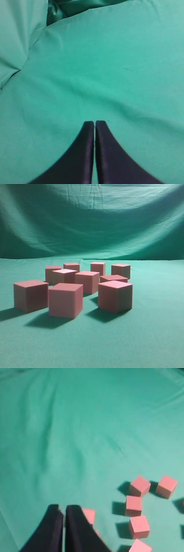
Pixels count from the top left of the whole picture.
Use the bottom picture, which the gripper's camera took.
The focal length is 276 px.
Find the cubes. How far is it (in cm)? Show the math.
Pixel: (139, 527)
Endpoints: (137, 516), (141, 537)
Size in pixels = √((141 − 137)² + (537 − 516)²) = 21 px
Physical size ≈ 3.9 cm
Distance = focal length × physical size / size in pixels = 276 × 3.9 / 21 = 51.3 cm
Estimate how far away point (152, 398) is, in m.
0.81
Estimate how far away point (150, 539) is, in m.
0.52
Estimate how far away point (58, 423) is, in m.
0.76
